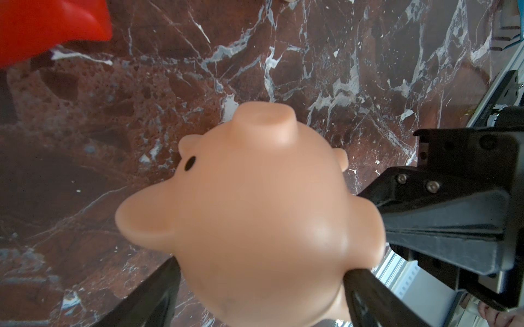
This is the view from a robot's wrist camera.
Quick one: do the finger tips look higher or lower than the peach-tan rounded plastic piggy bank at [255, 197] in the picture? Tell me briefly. The finger tips are lower in the picture.
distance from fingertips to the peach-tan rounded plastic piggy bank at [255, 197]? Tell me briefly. Approximately 4.8 centimeters.
